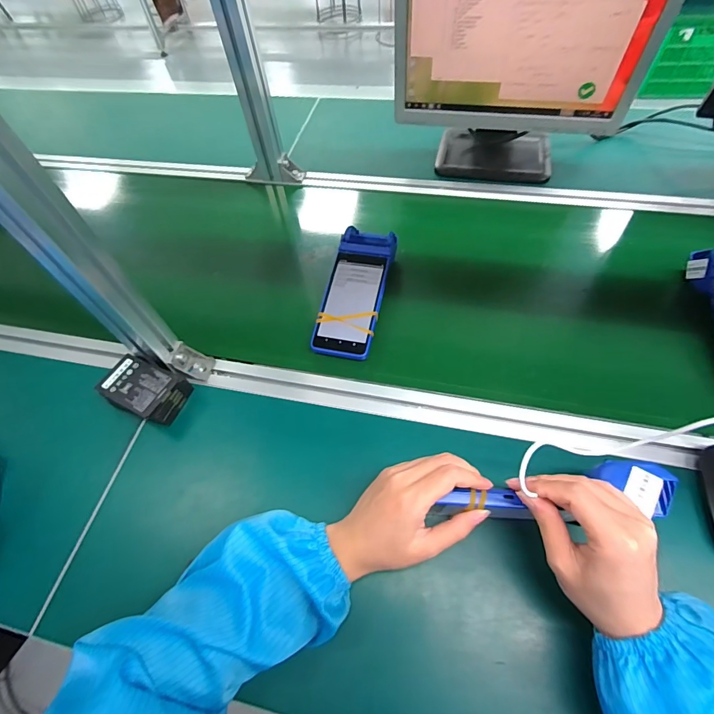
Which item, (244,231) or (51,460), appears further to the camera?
(244,231)

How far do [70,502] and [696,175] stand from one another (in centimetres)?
113.5

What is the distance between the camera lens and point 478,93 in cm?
65.8

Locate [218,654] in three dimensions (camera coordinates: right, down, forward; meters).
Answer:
(-0.112, 0.240, 0.312)

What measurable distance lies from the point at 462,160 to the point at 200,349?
1.948 feet

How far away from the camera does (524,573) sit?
1.249ft

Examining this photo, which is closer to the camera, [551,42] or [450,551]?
[450,551]

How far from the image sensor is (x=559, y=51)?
0.595m

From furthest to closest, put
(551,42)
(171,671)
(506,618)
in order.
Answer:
(551,42), (506,618), (171,671)

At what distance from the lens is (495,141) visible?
759mm

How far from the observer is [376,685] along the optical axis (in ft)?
1.129

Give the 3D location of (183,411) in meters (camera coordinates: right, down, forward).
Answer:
(-0.227, 0.072, 0.512)

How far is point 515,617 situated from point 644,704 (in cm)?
10.9

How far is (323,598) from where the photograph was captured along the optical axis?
0.328 metres

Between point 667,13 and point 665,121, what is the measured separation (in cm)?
29.5

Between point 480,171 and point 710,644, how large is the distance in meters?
0.721

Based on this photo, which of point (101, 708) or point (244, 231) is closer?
point (101, 708)

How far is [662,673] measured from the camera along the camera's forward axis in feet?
0.888

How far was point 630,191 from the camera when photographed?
68.8cm

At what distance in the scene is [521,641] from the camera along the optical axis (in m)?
0.353

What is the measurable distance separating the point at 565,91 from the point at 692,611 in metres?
0.711

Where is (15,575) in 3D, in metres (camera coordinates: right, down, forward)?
(-0.399, 0.256, 0.455)

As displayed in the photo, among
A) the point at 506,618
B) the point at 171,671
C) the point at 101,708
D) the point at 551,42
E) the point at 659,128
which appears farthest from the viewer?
the point at 659,128
